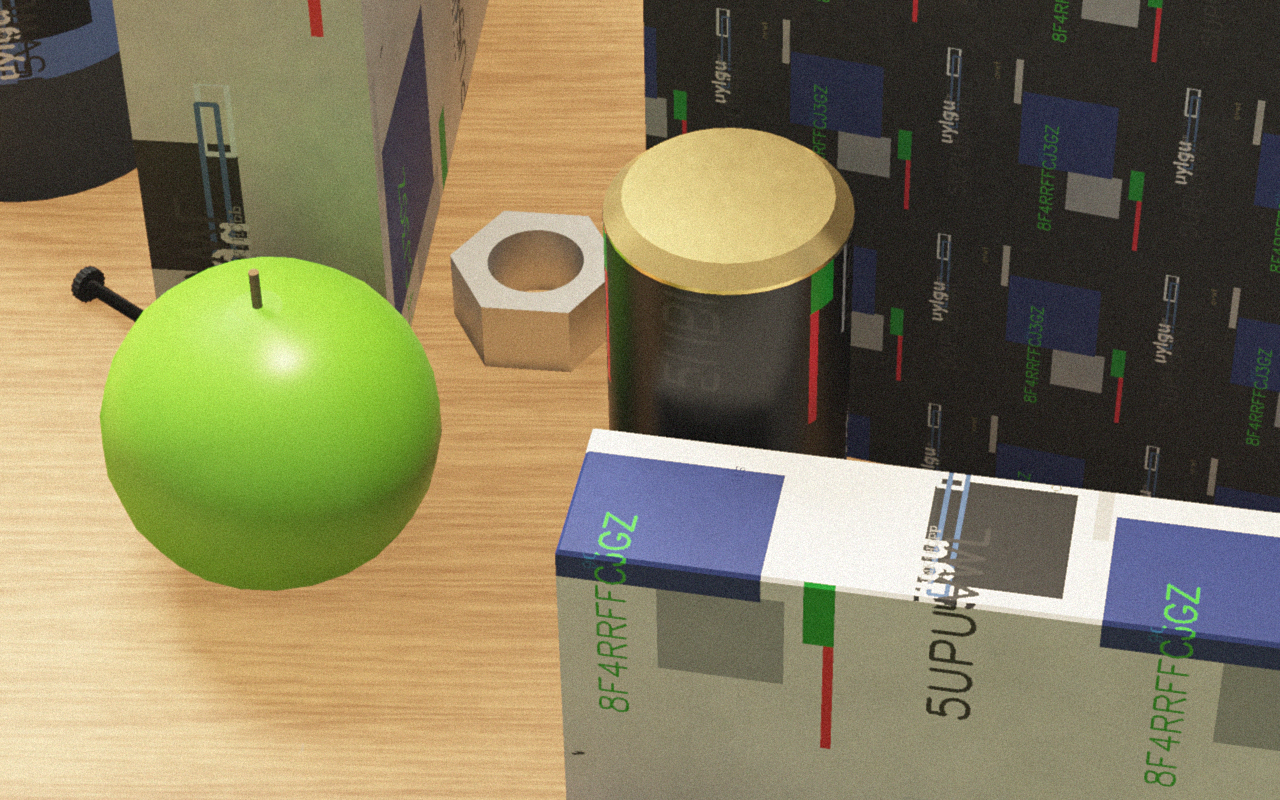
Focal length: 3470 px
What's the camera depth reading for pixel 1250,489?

about 0.827 m

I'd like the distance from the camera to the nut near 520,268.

about 0.905 m

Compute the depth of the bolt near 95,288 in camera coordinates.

about 0.905 m

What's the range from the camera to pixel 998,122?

about 0.778 m

